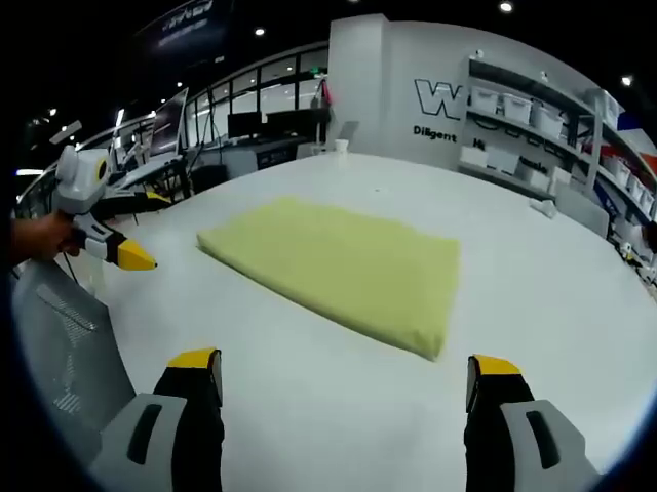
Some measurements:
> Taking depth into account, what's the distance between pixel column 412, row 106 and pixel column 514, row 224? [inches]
95.0 inches
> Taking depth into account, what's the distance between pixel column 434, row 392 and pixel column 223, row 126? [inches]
234.9 inches
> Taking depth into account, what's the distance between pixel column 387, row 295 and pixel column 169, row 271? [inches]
12.0 inches
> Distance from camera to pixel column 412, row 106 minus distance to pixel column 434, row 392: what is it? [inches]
75.2 inches
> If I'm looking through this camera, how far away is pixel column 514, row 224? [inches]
16.5 inches
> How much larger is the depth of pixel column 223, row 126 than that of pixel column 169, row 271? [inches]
150.8 inches
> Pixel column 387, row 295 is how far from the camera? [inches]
8.6 inches
